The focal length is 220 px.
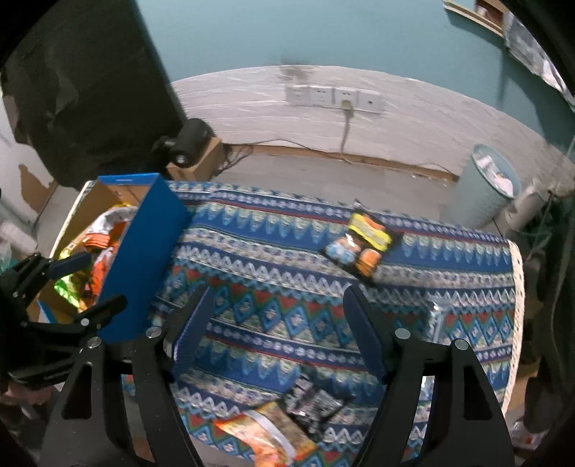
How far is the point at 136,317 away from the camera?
0.890 ft

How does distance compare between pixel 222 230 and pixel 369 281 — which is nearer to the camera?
pixel 369 281

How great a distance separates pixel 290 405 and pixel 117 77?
3.175ft

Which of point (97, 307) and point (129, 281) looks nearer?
point (97, 307)

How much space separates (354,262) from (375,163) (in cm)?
73.0

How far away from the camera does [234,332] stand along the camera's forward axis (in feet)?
0.911

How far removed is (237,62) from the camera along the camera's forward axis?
0.609 metres

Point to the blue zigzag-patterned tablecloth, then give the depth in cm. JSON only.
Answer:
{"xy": [288, 287], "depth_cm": 30.4}

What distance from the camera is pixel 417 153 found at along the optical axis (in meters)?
0.723

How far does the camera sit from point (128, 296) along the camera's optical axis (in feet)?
0.835

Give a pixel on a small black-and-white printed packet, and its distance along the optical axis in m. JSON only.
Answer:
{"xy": [312, 402], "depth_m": 0.188}

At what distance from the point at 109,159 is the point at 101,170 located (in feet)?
0.167

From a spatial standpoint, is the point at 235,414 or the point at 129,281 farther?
the point at 129,281

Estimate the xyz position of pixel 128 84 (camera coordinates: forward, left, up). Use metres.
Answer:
(0.529, 0.541, 0.536)

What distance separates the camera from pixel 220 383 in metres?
0.240

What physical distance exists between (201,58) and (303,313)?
0.888 meters

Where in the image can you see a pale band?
(279, 438)

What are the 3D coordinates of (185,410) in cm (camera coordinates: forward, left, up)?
(20.9, 12.5, -24.2)

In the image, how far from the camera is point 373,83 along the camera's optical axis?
55.3cm

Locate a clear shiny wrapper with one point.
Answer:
[436, 319]

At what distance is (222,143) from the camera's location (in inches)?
37.46
